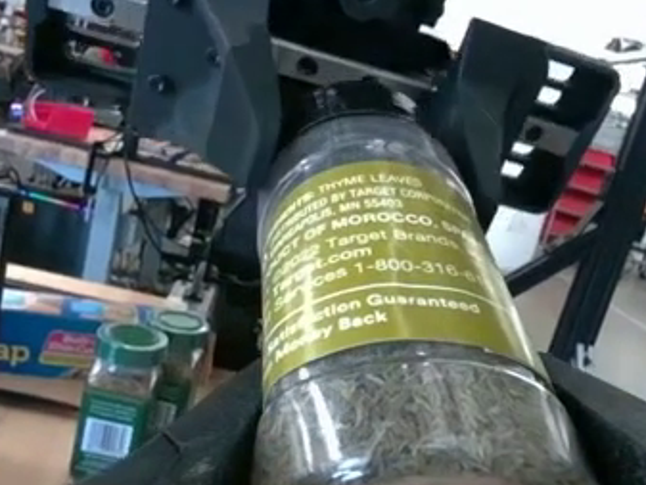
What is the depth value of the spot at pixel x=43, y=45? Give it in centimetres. 18.7 centimetres
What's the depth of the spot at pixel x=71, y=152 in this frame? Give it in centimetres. 207.9 centimetres
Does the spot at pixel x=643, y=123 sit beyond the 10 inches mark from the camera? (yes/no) yes
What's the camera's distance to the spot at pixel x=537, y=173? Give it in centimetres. 22.4 centimetres
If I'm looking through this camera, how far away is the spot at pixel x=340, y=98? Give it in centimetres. 14.3 centimetres
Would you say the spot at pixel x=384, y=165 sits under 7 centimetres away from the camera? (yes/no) no
